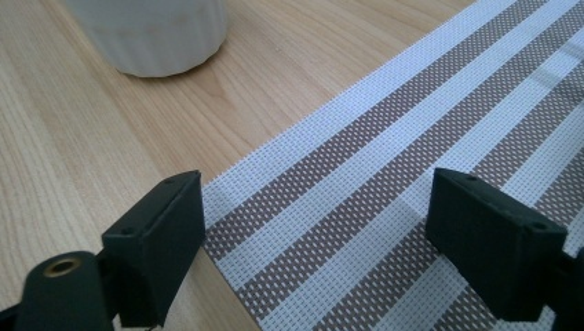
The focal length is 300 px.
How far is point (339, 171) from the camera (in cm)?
11.6
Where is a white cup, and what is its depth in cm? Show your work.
Position in the image: (154, 37)
Edge pixels: (90, 38), (223, 38)
Span in pixels = 223 - 90 = 133 px
Real span ~ 5.5 cm
Depth = focal length * real span / span in pixels = 300 * 5.5 / 133 = 12.4 cm
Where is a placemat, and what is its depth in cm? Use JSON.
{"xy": [467, 106], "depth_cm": 13.3}
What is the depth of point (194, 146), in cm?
12.2
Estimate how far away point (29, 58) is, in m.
0.149
